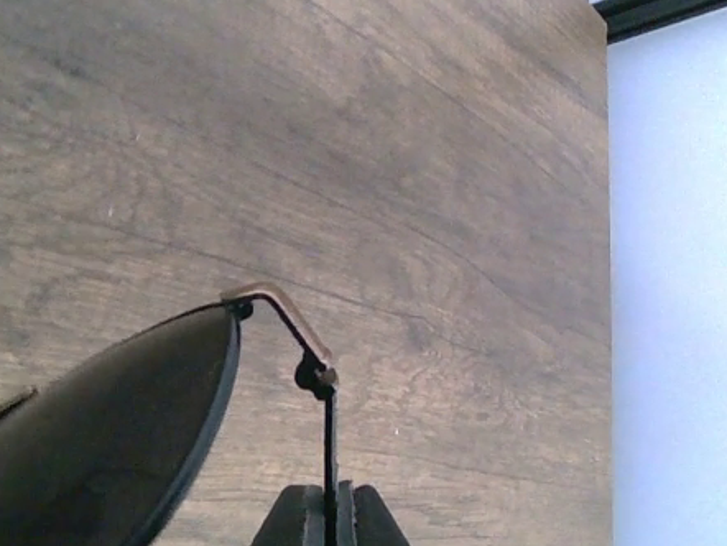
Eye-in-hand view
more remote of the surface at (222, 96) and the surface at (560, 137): the surface at (560, 137)
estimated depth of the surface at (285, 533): 7.5 centimeters
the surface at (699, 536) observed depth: 48.0 centimeters
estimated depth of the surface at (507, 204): 39.2 centimeters
